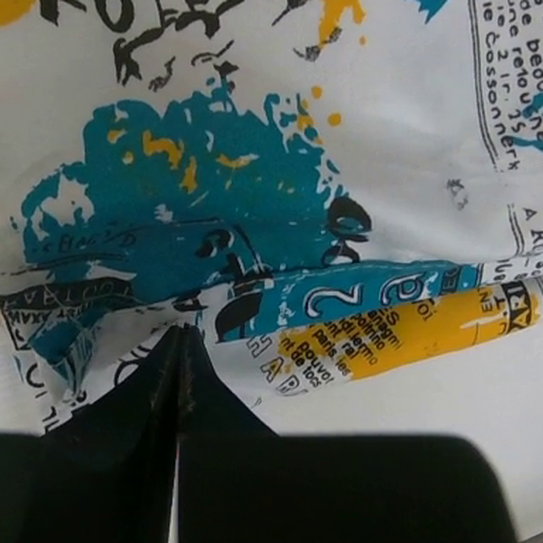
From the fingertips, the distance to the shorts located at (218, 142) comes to 54 mm.
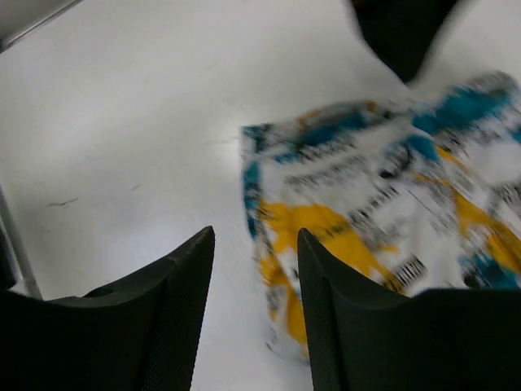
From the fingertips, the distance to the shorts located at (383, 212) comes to 206 mm.
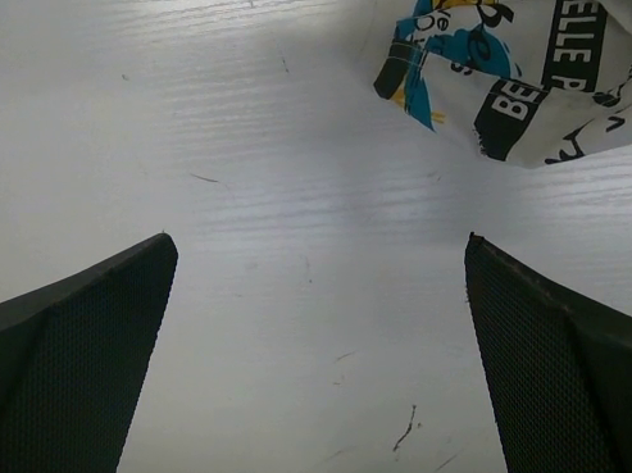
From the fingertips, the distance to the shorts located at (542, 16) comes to 137 mm.
